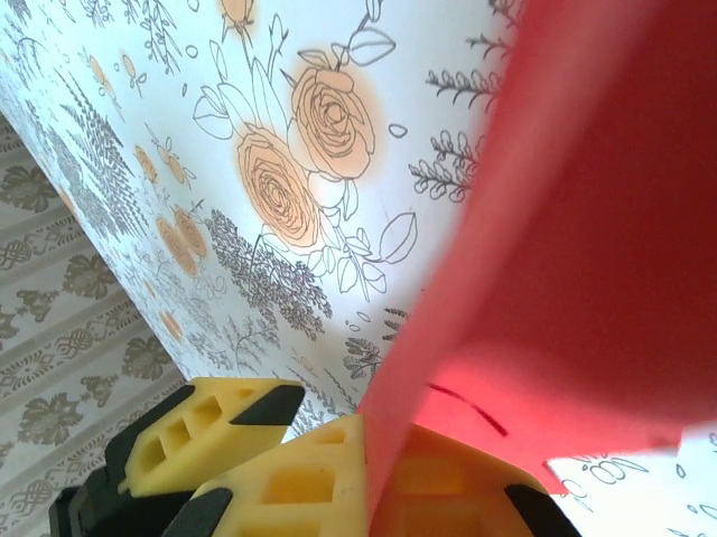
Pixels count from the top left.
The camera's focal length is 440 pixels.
Q: What depth would a depth sensor at the camera report for the paper at <583, 224>, in metres? Round it. Answer in a sentence.
A: That's 0.06 metres.
Q: Distance to the point at <183, 328> exceeds distance to the point at <112, 48> by how much, in metres? Round it. Tell me briefly.
A: Estimated 0.22 metres.
Q: how far the point at <480, 144> from the paper at <583, 224>
Report lengths in metres. Round it. Tell me briefly.
A: Roughly 0.02 metres.
Q: If I drew a straight line from the point at <692, 388> to the point at <165, 216>, how long would it be, in metres? Round it. Answer in a sentence.
A: It's about 0.24 metres.
Q: does the point at <165, 216> sit closer to the lens than the point at <692, 388> does
(yes/no)
A: no
